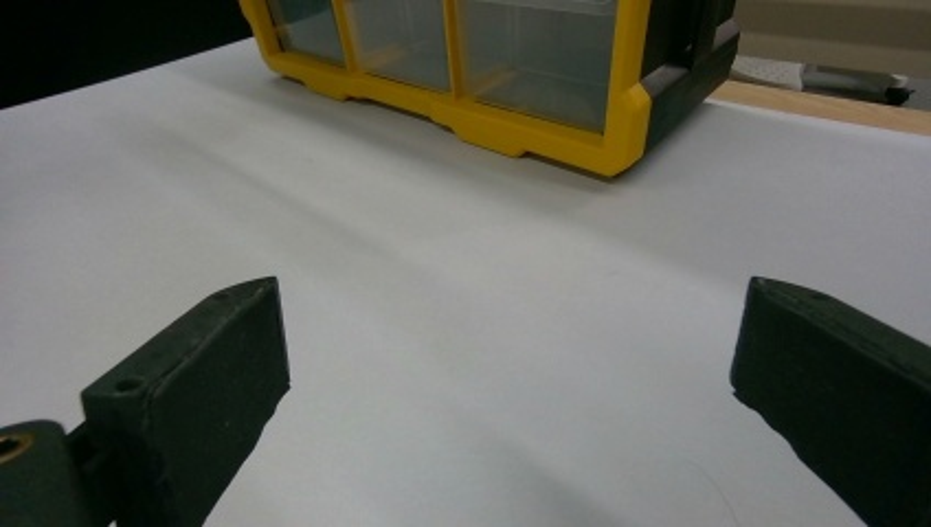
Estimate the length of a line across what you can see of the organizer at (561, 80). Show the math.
Real span: about 32.6 cm
Opposite edges: (310, 88), (712, 88)
Span in pixels = 712 - 310 = 402 px
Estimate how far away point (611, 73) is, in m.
0.236
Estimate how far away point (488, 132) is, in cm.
31.0
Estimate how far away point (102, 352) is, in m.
0.209
